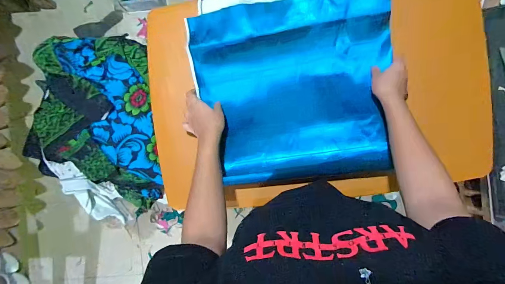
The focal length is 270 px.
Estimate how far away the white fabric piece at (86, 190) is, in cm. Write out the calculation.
Edges: (43, 154), (124, 226)
Physical span ≈ 33.4 cm
Span in pixels = √((124 − 43)² + (226 − 154)²) = 108 px
Distance from the camera = focal length × physical span / span in pixels = 270 × 33.4 / 108 = 83.5 cm
